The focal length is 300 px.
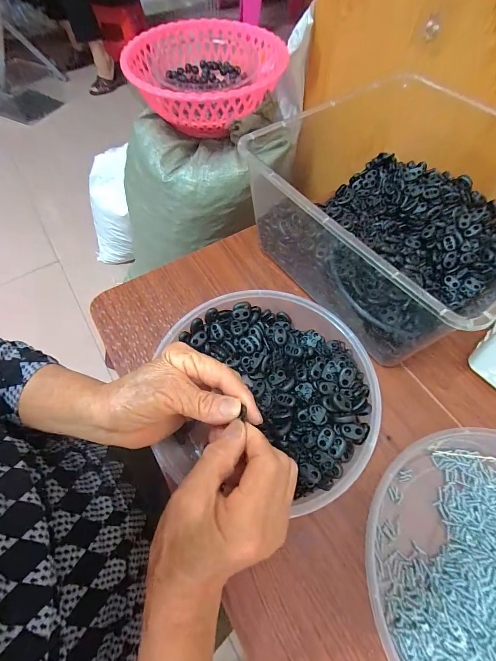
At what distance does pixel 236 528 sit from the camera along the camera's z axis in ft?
0.537

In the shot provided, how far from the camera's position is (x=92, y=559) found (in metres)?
0.262

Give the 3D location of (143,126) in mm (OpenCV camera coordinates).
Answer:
(-214, -417, 622)

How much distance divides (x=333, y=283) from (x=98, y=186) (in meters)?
0.867

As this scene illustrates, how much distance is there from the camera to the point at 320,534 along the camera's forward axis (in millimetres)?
273

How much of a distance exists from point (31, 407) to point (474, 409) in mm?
439

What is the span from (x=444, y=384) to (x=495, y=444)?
7.2cm

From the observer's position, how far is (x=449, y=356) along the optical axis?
0.359m

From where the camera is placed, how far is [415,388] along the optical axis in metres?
0.343

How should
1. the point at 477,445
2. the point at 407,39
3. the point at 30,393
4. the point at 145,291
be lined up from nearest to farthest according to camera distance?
1. the point at 30,393
2. the point at 477,445
3. the point at 145,291
4. the point at 407,39

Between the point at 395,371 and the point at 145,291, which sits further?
the point at 145,291

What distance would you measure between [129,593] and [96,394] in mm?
195

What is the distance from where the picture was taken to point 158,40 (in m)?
0.609

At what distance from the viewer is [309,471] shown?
26.8cm

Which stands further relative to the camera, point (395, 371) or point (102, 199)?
point (102, 199)

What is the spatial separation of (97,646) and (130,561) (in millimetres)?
57

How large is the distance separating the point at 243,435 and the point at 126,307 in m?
0.257

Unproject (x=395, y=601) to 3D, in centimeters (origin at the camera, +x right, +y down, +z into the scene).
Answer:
(12.1, 22.4, 25.1)

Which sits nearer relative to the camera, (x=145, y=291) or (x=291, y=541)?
(x=291, y=541)

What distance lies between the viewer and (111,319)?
37.9 centimetres

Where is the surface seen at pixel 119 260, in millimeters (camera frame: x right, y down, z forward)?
(-455, -246, 1074)

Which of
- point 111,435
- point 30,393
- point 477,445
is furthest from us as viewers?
point 477,445

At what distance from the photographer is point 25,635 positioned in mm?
185
